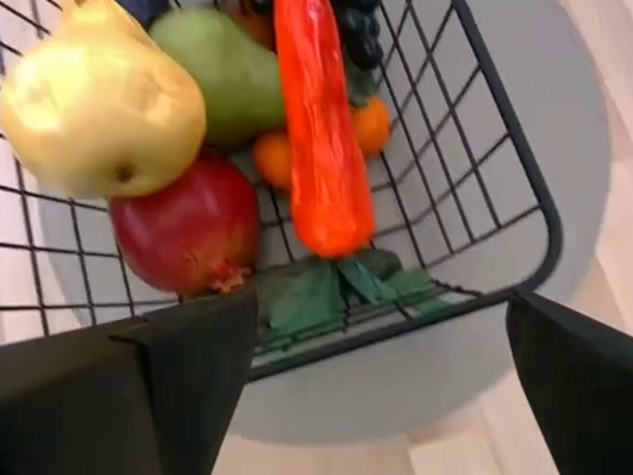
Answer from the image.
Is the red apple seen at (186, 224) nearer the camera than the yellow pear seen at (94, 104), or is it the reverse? It looks like the yellow pear is nearer.
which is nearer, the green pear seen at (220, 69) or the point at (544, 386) I'd say the point at (544, 386).
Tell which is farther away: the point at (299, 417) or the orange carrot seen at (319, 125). It's the point at (299, 417).
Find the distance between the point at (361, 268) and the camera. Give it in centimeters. 24.9 centimetres.
